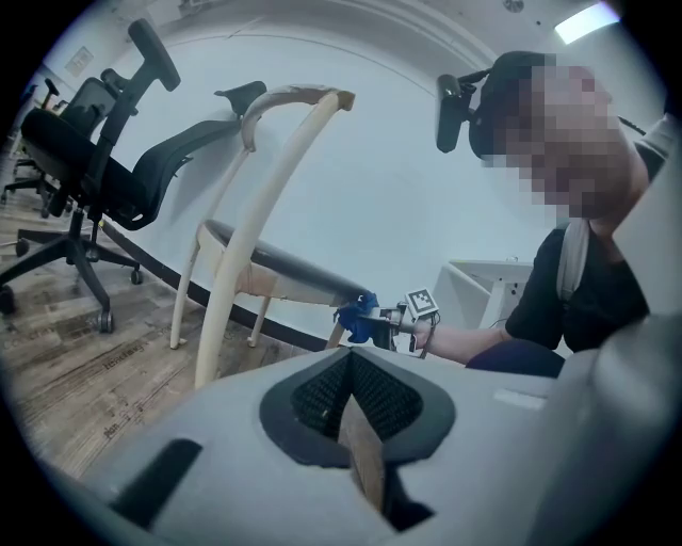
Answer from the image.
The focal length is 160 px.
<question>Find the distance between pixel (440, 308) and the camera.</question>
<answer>roughly 93.4 cm</answer>
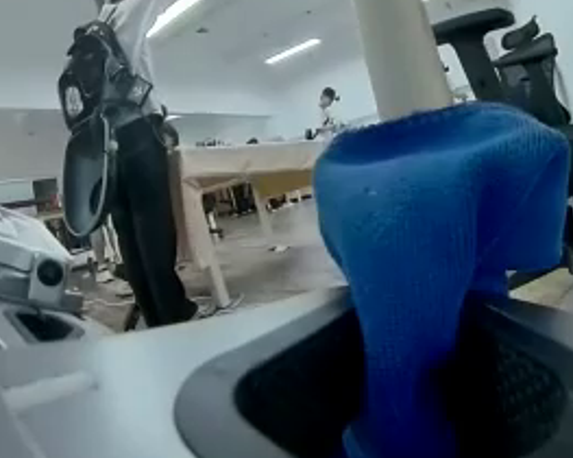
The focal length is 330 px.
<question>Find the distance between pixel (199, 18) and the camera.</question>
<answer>roughly 478.1 cm</answer>
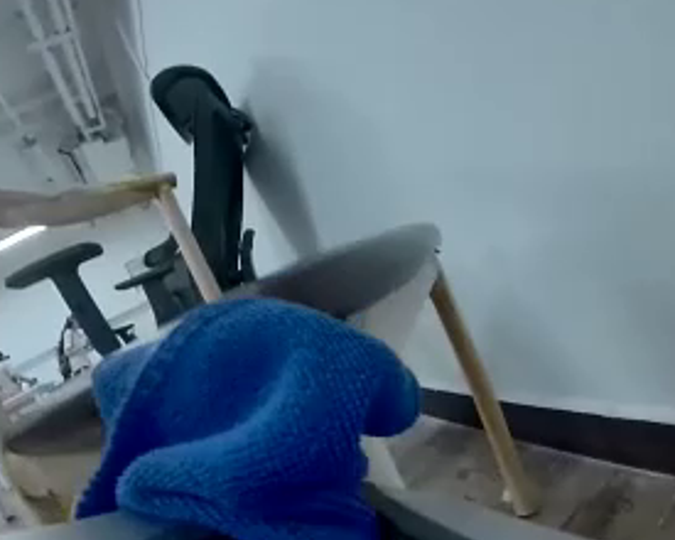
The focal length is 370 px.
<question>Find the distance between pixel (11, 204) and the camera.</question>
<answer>roughly 34.9 cm</answer>
